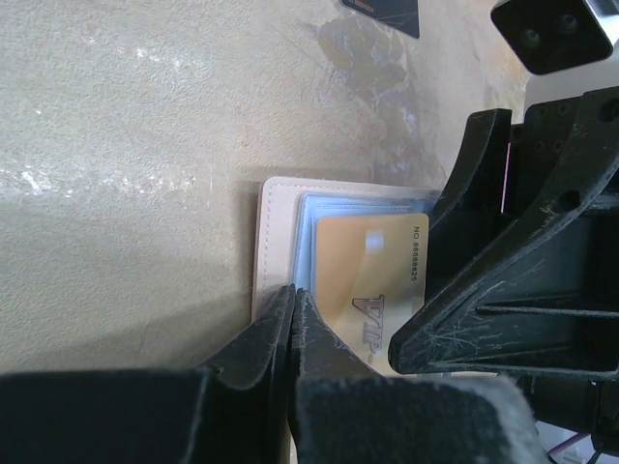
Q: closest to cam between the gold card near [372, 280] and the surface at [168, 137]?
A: surface at [168, 137]
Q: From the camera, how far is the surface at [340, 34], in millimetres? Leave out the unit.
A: 187
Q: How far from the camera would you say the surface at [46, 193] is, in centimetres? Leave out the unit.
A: 9.8
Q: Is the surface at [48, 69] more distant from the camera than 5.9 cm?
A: Yes
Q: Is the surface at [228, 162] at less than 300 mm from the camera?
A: Yes
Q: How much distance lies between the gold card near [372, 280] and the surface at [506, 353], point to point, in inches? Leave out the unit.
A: 2.3
